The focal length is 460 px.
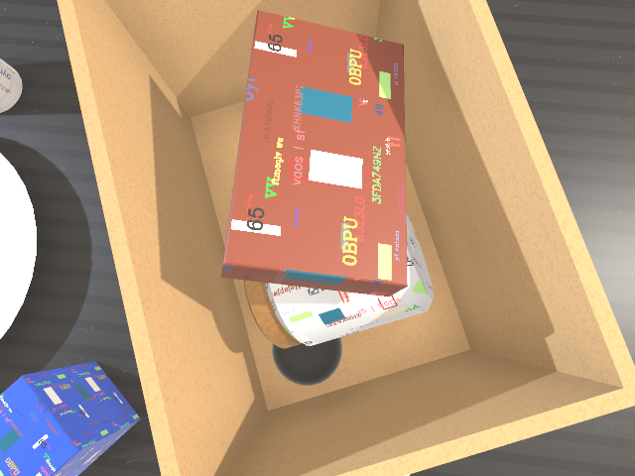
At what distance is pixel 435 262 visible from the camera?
0.416 metres

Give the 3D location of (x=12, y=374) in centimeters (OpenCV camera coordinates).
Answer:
(-27.7, 12.4, 41.7)

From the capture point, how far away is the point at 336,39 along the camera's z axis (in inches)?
10.32

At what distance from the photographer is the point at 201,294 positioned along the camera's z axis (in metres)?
0.302

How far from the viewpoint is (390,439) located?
0.213 meters

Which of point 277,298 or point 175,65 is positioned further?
point 175,65

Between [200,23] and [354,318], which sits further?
[200,23]

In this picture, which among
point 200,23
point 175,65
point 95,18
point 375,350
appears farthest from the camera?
point 375,350

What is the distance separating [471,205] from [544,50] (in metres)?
0.254

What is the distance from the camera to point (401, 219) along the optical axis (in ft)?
0.761

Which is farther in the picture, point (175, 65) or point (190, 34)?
point (175, 65)

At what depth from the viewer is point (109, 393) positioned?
39.4cm

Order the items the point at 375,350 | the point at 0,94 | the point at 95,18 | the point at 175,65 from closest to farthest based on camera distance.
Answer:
the point at 95,18
the point at 175,65
the point at 375,350
the point at 0,94

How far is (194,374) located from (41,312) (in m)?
0.264

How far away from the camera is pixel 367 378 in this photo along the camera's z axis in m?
0.401

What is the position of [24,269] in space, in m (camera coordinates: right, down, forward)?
(-0.263, 0.028, 0.411)

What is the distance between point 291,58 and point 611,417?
0.391 m

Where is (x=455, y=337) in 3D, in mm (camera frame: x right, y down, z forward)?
(122, 88, 404)

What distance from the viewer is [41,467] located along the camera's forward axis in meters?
0.307

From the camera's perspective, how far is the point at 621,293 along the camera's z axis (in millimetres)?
407

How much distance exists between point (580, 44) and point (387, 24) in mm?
222

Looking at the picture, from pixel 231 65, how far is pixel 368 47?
6.35 inches

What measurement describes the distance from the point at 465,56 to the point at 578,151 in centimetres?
25.3
